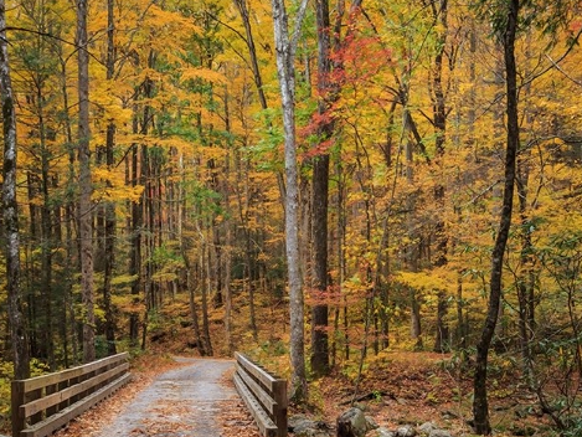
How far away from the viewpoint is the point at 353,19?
14.0 metres

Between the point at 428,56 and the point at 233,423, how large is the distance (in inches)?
370

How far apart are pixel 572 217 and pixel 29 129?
56.0 feet

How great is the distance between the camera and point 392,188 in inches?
562

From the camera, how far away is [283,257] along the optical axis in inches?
1382

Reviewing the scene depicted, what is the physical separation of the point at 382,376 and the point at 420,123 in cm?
978

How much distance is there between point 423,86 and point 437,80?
114 cm

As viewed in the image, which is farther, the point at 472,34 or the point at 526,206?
the point at 472,34

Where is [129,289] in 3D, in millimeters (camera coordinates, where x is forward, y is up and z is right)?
(29271, -3481, -7770)

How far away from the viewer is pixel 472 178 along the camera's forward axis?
17747 mm

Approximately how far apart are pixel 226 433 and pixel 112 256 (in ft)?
57.1

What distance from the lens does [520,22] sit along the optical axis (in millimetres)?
7952

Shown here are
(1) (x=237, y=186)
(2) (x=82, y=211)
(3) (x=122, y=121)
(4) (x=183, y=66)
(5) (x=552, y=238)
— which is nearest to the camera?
(5) (x=552, y=238)

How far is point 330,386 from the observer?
578 inches

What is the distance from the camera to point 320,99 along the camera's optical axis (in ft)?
47.2

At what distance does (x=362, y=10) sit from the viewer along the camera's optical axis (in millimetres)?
14634

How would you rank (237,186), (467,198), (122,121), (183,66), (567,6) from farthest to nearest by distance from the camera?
(237,186) > (183,66) > (122,121) > (467,198) > (567,6)

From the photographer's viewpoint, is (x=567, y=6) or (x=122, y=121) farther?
(x=122, y=121)

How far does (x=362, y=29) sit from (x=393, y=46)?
2.99 metres

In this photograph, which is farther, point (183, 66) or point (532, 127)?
point (183, 66)

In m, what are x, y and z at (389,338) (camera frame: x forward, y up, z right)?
(18.74, -3.91, 3.21)

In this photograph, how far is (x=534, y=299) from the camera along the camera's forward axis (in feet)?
38.1

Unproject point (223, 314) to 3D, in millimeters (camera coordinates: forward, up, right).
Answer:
(31819, -5179, -3541)
